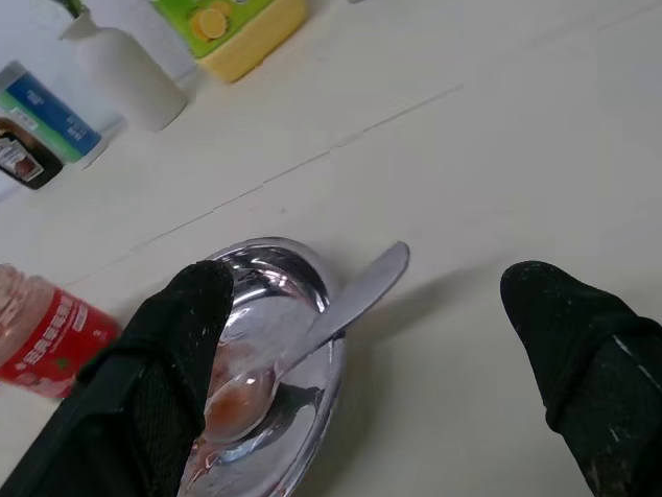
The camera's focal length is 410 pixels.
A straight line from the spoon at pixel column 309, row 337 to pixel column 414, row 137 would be 14.1 centimetres long.
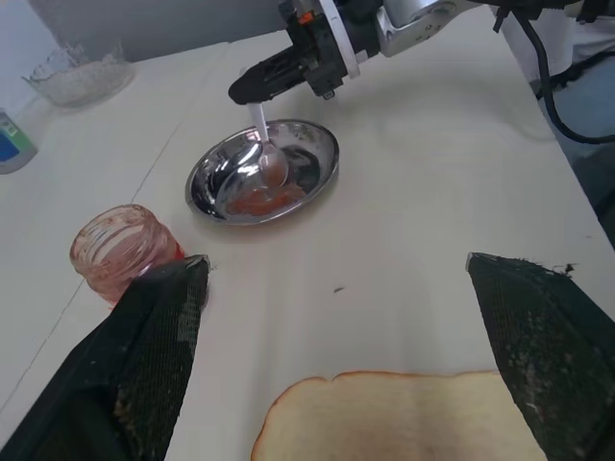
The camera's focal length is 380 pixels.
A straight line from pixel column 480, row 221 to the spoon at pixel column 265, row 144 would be 20.4 centimetres long.
